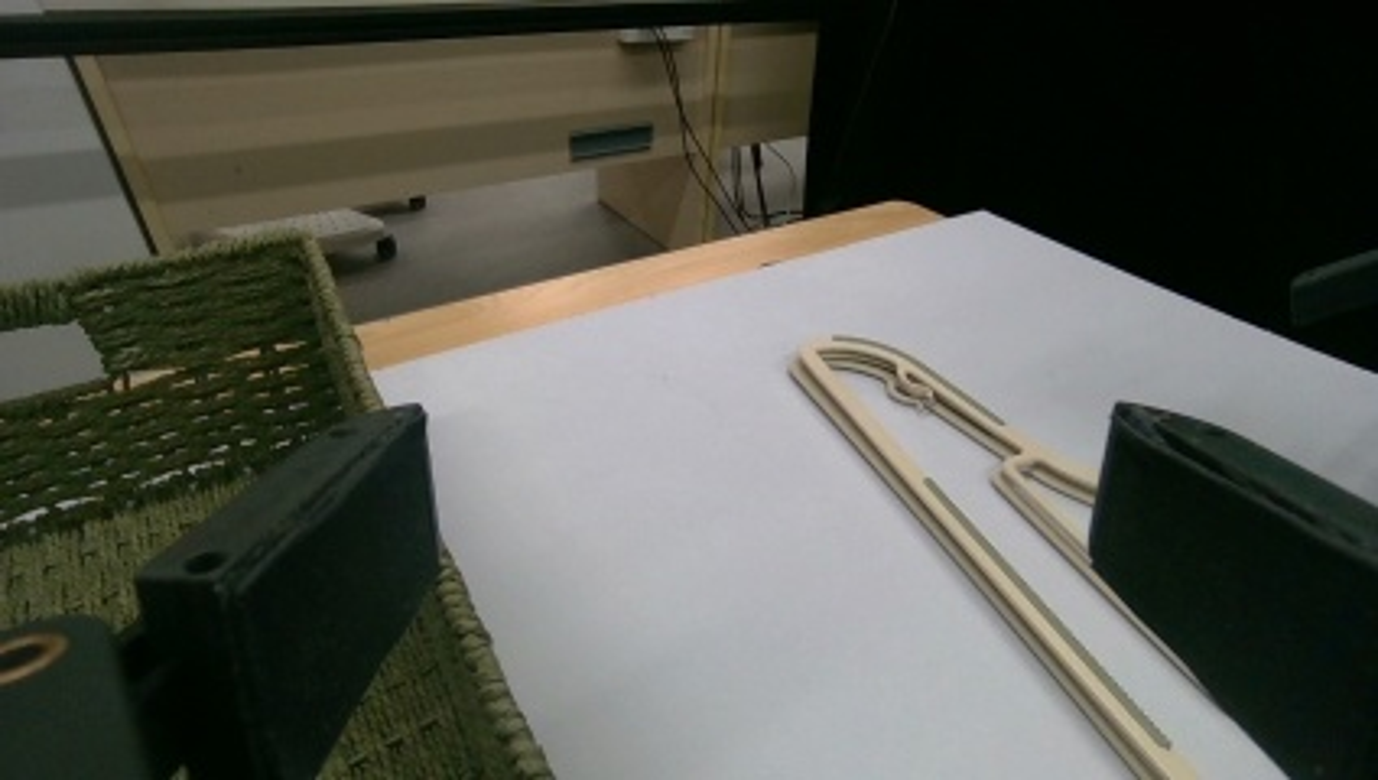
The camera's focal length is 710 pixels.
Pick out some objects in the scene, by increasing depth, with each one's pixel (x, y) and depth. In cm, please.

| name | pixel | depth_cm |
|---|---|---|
| beige plastic hanger | [1148, 752] | 26.5 |
| green woven basket | [219, 359] | 32.4 |
| white paper sheet | [674, 563] | 32.8 |
| beige desk | [427, 333] | 51.0 |
| beige desk | [199, 141] | 119.0 |

